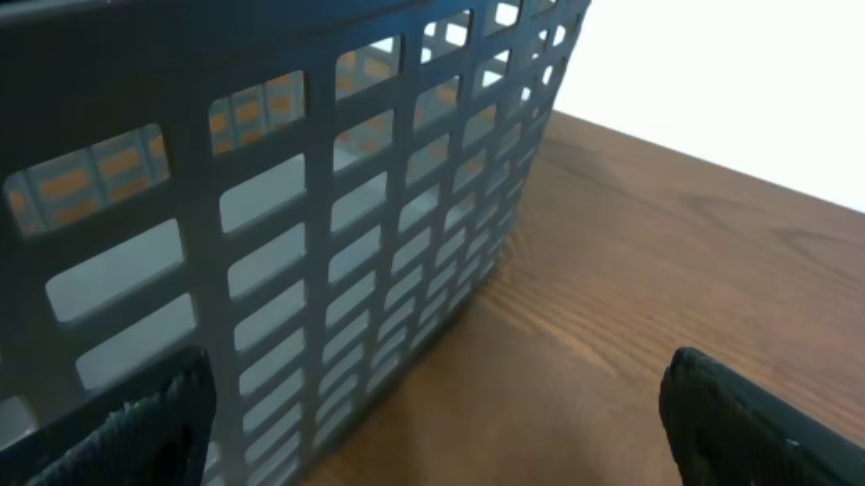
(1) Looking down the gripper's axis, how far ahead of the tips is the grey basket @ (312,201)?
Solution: 61 millimeters
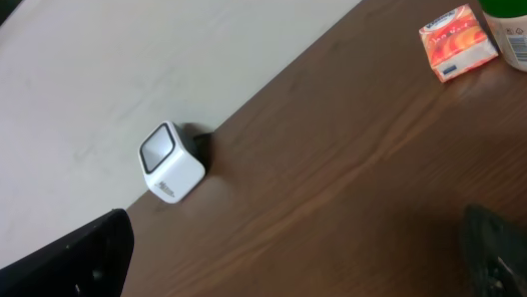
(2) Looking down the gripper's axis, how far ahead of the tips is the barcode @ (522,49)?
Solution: 170 millimeters
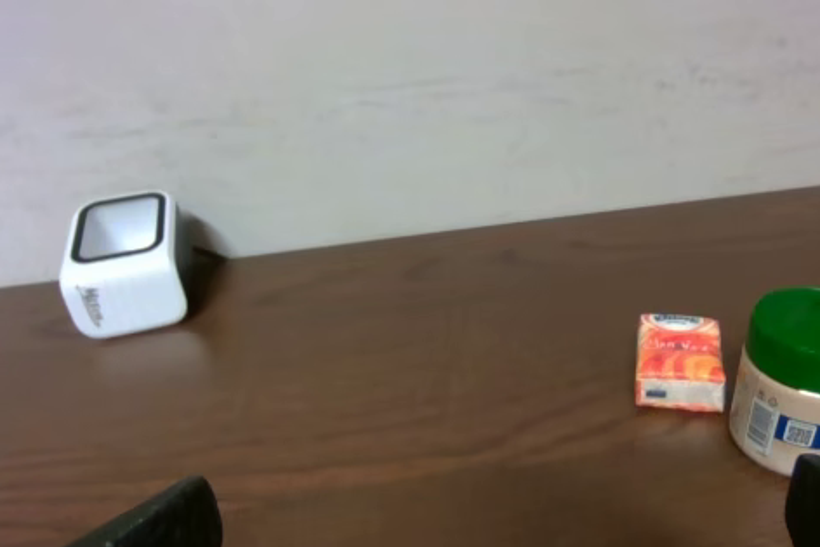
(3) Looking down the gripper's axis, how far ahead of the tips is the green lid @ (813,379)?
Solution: 159 millimeters
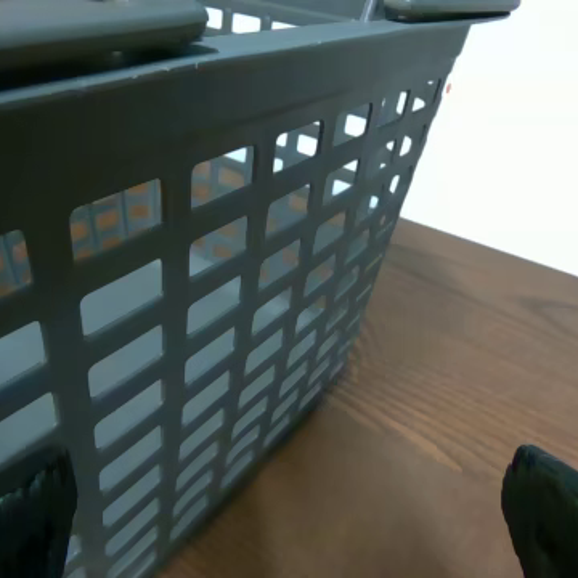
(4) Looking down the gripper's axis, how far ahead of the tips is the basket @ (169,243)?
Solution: 56 millimeters
